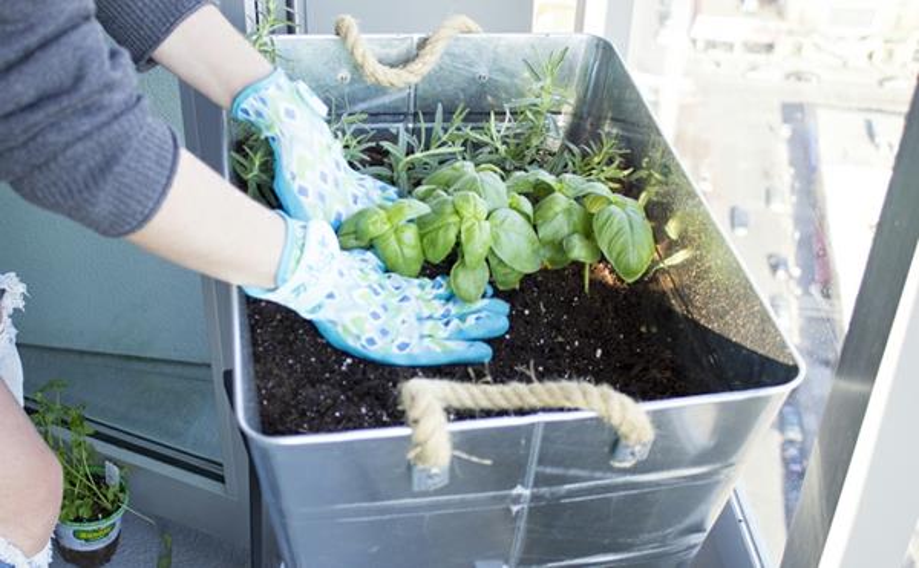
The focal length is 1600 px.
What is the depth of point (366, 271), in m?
1.505
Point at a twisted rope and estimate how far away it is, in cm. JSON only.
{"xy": [510, 397], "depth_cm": 127.1}
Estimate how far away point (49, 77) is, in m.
1.229
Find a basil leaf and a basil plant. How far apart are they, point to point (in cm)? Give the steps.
Basil leaf: at (625, 238), depth ≈ 149.9 cm
Basil plant: at (504, 228), depth ≈ 150.3 cm
Offset in the image plane ≈ 11.3 cm
Depth offset = 150.3 − 149.9 = 0.4 cm
Straight-line distance = √(offset in the image plane² + depth offset²) = √(11.3² + 0.4²) = 11.3 cm
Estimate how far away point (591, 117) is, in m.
1.765
